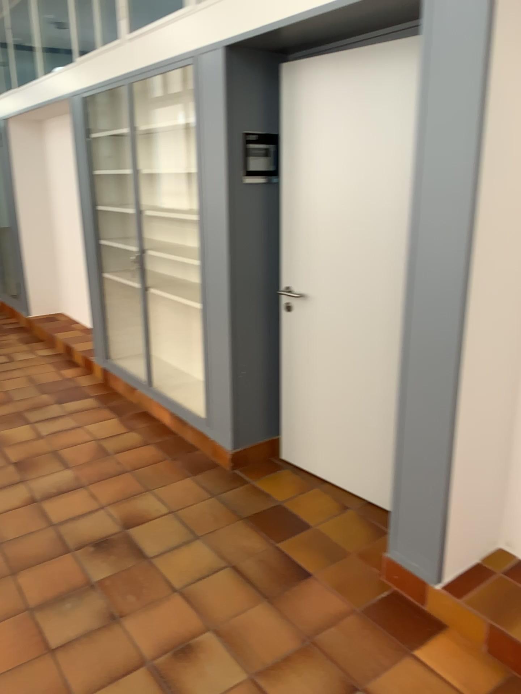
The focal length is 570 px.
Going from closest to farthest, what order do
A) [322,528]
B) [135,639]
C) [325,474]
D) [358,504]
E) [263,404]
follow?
[135,639]
[322,528]
[358,504]
[325,474]
[263,404]

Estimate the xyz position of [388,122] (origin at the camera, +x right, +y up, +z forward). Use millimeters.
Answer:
(531, 898, 2371)

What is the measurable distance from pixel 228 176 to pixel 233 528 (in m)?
1.72

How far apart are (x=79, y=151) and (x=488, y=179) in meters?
3.30

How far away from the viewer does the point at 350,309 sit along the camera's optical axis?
8.91ft

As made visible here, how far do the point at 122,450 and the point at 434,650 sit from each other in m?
2.08

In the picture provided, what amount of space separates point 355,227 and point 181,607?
1740mm

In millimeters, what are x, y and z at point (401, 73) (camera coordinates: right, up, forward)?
(565, 1059, 2285)

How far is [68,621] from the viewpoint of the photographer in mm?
2109

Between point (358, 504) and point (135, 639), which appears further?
point (358, 504)

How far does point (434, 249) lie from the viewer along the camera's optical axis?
73.4 inches

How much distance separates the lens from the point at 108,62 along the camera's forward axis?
347 cm

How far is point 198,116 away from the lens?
2846mm

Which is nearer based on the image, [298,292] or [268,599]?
[268,599]

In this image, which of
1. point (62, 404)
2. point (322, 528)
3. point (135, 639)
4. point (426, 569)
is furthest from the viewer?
point (62, 404)

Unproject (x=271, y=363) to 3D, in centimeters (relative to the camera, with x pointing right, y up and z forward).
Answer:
(7, -14, 326)

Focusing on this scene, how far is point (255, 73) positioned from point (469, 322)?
1.63m

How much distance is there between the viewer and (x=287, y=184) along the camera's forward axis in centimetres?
285

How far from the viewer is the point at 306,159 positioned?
2734mm

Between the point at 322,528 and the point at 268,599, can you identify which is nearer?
the point at 268,599

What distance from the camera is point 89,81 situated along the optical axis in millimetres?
3643

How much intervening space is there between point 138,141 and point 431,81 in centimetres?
283

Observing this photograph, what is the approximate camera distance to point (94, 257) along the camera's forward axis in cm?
453
